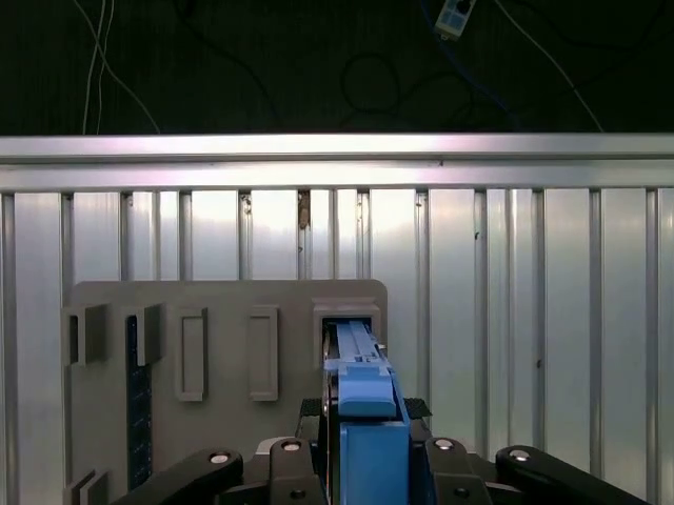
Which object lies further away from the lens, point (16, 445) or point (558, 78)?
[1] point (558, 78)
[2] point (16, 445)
[1] point (558, 78)
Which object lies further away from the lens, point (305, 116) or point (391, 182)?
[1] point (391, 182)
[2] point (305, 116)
[2] point (305, 116)
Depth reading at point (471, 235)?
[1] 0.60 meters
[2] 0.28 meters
[2] 0.28 meters
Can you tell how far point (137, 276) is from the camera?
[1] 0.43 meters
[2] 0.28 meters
[2] 0.28 meters
